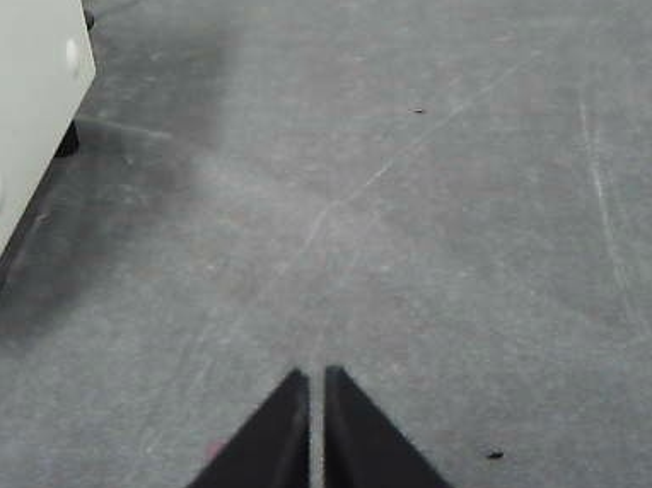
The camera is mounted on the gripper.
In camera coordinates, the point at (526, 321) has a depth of 30.3 cm.
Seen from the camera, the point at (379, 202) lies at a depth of 37.3 cm.
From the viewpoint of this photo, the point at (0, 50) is 29.4 cm away.
